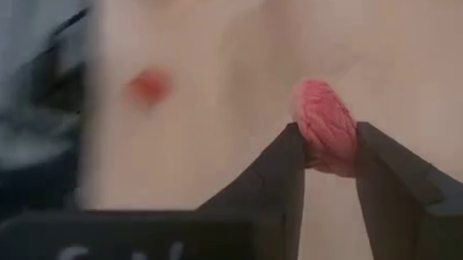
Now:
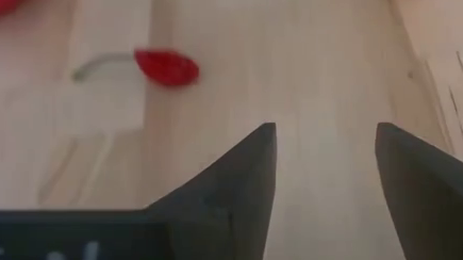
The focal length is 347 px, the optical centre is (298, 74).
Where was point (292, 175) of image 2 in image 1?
[362, 5]
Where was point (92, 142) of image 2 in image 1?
[239, 21]
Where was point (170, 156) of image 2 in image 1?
[286, 15]
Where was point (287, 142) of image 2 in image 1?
out of view
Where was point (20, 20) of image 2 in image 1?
out of view
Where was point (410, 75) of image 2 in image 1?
out of view
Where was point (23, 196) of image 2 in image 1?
[213, 57]
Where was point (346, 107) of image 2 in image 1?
out of view
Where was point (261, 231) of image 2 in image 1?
on the gripper
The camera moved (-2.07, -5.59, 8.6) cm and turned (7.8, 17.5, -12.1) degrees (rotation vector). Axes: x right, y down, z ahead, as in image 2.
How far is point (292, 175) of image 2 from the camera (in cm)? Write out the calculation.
In image 1: (362, 5)
Lens distortion: small
Corrected for the turn = (362, 5) rotated by (-7.8, -17.5, 12.1) degrees = (263, 57)
Shift in y = 57 − 175 = -118 px
Pixels from centre = 57 − 74 = -17 px
Depth = (focal length × move down − pixels from centre × move ahead) ÷ shift = (347 × (-5.59) − (-17) × 8.6) ÷ (-118) = (-1939.73 − (-146.2)) ÷ (-118) = -1793.53 ÷ (-118) = 15.2 cm
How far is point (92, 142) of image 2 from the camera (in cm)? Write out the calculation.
In image 1: (239, 21)
Lens distortion: small
Corrected for the turn = (239, 21) rotated by (-7.8, -17.5, 12.1) degrees = (132, 42)
Shift in y = 42 − 142 = -100 px
Pixels from centre = 42 − 74 = -32 px
Depth = (focal length × move down − pixels from centre × move ahead) ÷ shift = (347 × (-5.59) − (-32) × 8.6) ÷ (-100) = (-1939.73 − (-275.2)) ÷ (-100) = -1664.53 ÷ (-100) = 16.6 cm
